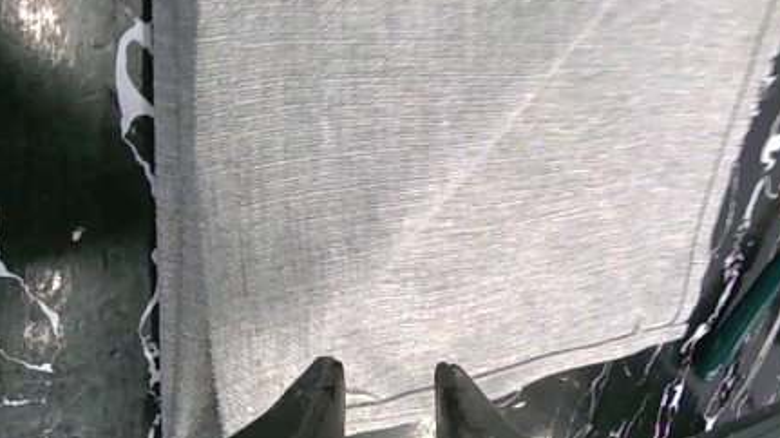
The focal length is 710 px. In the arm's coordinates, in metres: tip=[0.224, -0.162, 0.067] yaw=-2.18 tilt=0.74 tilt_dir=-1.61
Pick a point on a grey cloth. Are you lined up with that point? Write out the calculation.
Grey cloth: pixel (458, 73)
Going straight down, the gripper lands at: (266, 274)
Gap right in the image ≈ 0.057 m
Gap up in the image ≈ 0.047 m
Image right, in the arm's axes = (cos(yaw), sin(yaw)) = (cos(-2.18), sin(-2.18)) = (-0.572, -0.820)
Image up, in the arm's axes = (-sin(yaw), cos(yaw)) = (0.820, -0.572)
Move = gap right · image right + gap up · image up = 0.057 · (-0.572, -0.820) + 0.047 · (0.820, -0.572) = (0.006, -0.074) m
Target = tip + move = (0.224, -0.162) + (0.006, -0.074) = (0.230, -0.236) m
Distance to move = √(0.006² + (-0.074)²) = 0.074 m
Lined up (within 0.02 m)? 0.074 ≥ 0.02, so no
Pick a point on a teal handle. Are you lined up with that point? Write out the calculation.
Teal handle: pixel (715, 353)
Going straight down, the gripper lands at: (266, 274)
Gap right in the image ≈ 0.247 m
Gap up in the image ≈ -0.119 m
Image right, in the arm's axes = (cos(yaw), sin(yaw)) = (cos(-2.18), sin(-2.18)) = (-0.572, -0.820)
Image up, in the arm's axes = (-sin(yaw), cos(yaw)) = (0.820, -0.572)
Move = gap right · image right + gap up · image up = 0.247 · (-0.572, -0.820) + (-0.119) · (0.820, -0.572) = (-0.239, -0.134) m
Target = tip + move = (0.224, -0.162) + (-0.239, -0.134) = (-0.015, -0.296) m
Distance to move = √((-0.239)² + (-0.134)²) = 0.274 m
Lined up (within 0.02 m)? 0.274 ≥ 0.02, so no
